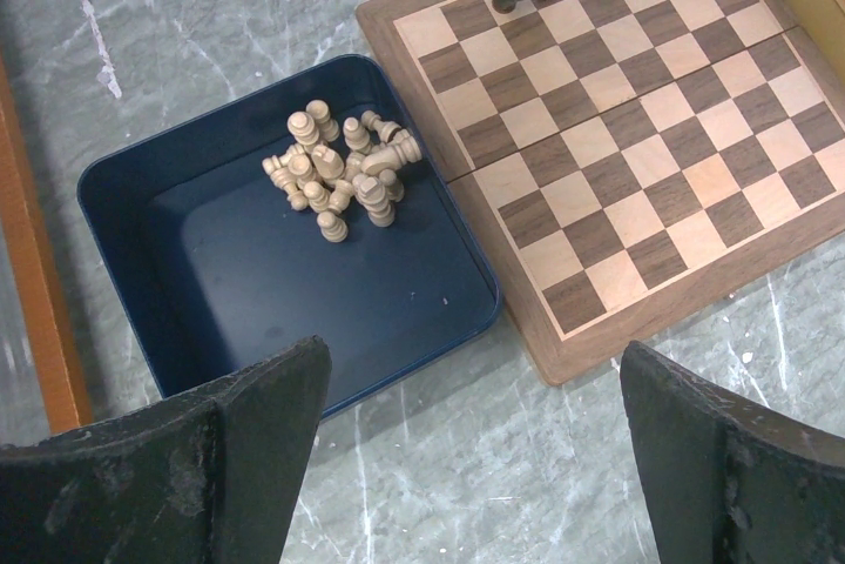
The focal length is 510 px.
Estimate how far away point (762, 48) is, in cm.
35.9
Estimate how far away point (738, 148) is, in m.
0.34
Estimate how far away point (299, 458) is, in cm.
12.6
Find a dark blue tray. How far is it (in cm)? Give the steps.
Pixel: (234, 281)
Endpoints: (228, 105), (355, 399)
Size in pixels = √((355 - 228)² + (399 - 105)²) = 320 px
Physical size ≈ 19.2 cm
Distance = focal length × physical size / size in pixels = 510 × 19.2 / 320 = 30.6 cm
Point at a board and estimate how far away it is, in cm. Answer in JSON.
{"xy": [649, 132], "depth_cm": 34.1}
